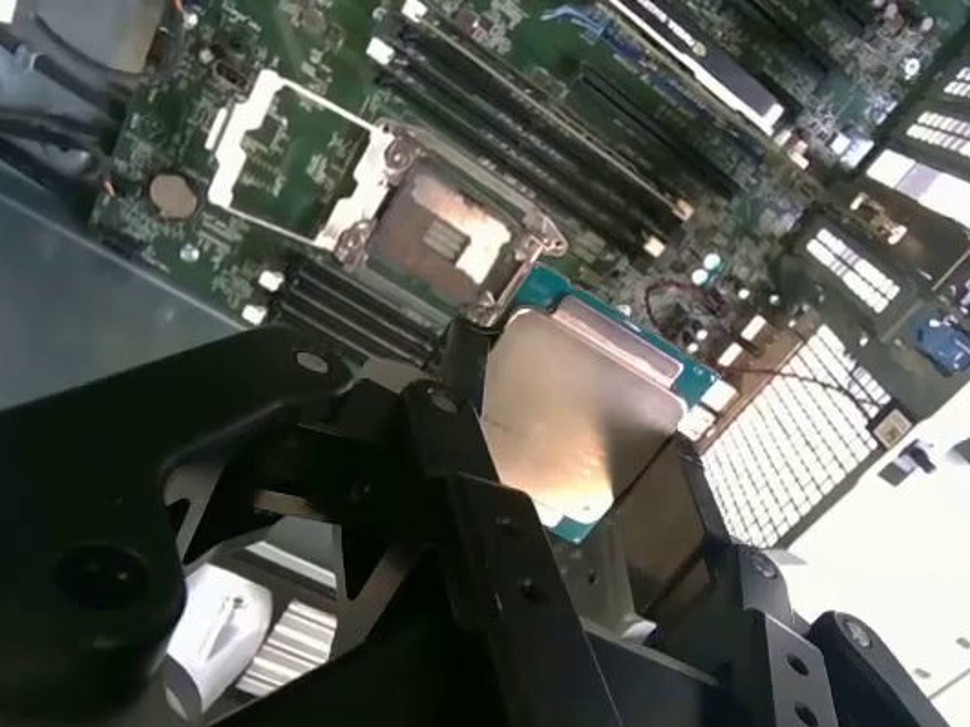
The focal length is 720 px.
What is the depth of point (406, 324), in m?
0.368
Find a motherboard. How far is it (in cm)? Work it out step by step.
Location: (382, 154)
Edges: (106, 181), (832, 181)
Span in pixels = 832 − 106 = 726 px
Physical span ≈ 33.8 cm
Distance from the camera = focal length × physical span ÷ span in pixels = 720 × 33.8 ÷ 726 = 33.5 cm
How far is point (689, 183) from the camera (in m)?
0.336
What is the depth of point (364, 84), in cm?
31.2
